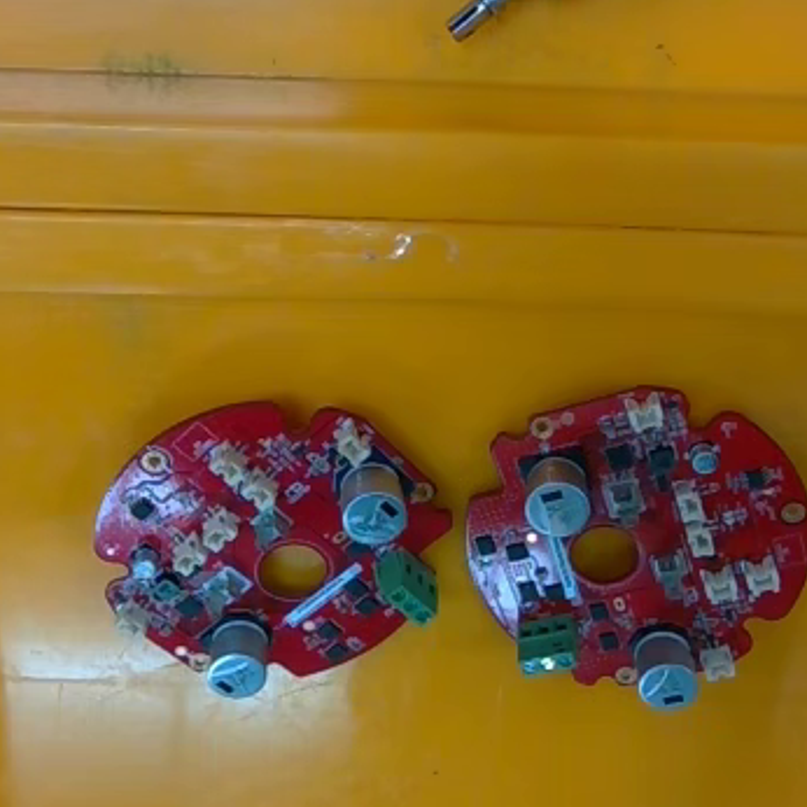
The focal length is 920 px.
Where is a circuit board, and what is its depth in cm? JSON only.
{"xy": [262, 544], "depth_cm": 24.7}
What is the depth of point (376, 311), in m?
0.233
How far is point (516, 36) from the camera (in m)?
0.209
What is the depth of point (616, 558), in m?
0.256
